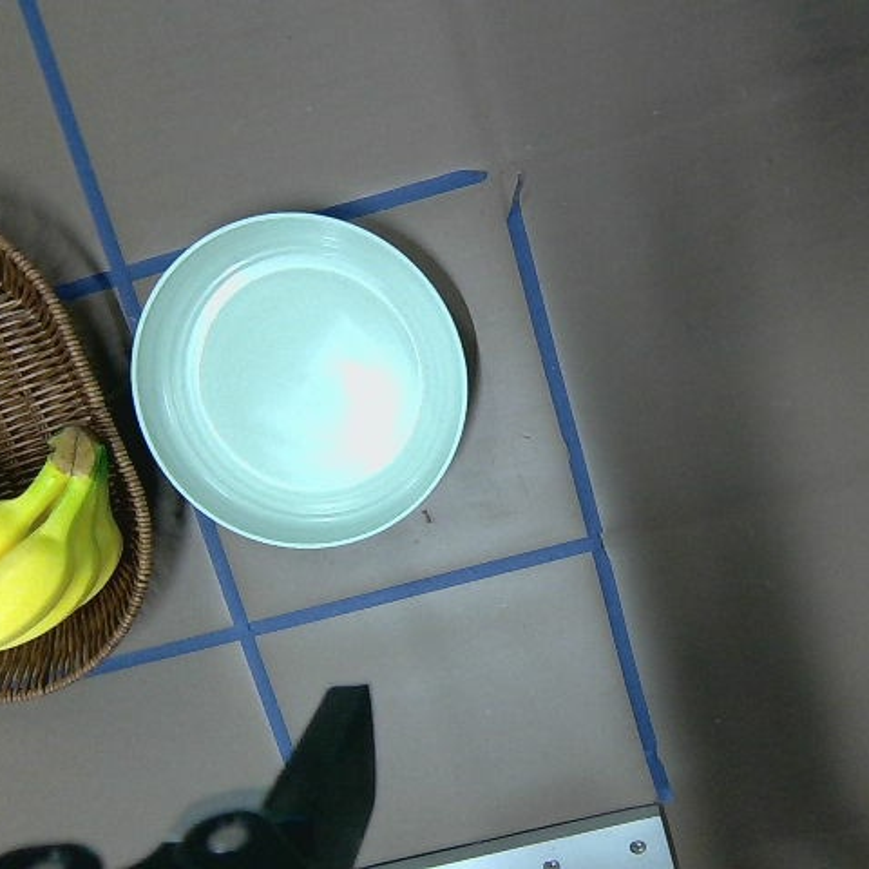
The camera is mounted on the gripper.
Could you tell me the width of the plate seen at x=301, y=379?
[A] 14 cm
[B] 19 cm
[B] 19 cm
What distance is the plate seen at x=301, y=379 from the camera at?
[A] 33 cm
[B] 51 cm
[B] 51 cm
